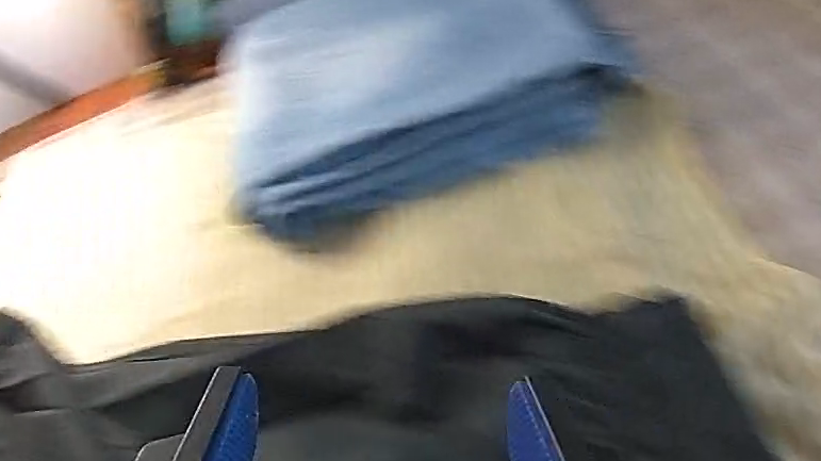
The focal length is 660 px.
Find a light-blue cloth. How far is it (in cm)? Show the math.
Location: (463, 60)
Opposite edges: (237, 130), (588, 9)
Apparent span = sqrt((588 - 237)**2 + (130 - 9)**2) = 371 px
Actual span ~ 23.6 cm
Distance from the camera = focal length * actual span / apparent span = 660 * 23.6 / 371 = 42.0 cm
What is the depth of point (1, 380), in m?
0.32
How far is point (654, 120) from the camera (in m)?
0.35
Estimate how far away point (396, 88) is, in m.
0.39
